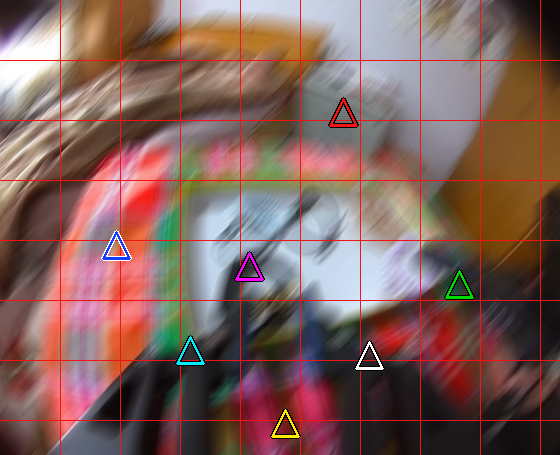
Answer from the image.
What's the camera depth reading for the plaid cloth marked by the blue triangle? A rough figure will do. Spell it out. Six inches.
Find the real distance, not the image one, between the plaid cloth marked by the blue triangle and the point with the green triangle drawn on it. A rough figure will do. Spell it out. Eleven inches.
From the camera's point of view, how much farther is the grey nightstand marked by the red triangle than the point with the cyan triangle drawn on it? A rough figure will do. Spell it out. Twenty-five inches.
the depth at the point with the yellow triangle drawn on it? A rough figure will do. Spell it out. Four inches.
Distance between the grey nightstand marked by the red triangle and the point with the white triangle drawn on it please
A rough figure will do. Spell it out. Thirty-five inches.
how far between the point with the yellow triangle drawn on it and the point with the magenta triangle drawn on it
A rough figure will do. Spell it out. Five inches.
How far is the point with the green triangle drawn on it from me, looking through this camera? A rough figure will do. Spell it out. Four inches.
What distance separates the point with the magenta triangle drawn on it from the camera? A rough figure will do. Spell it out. Six inches.
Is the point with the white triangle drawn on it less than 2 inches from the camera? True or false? False.
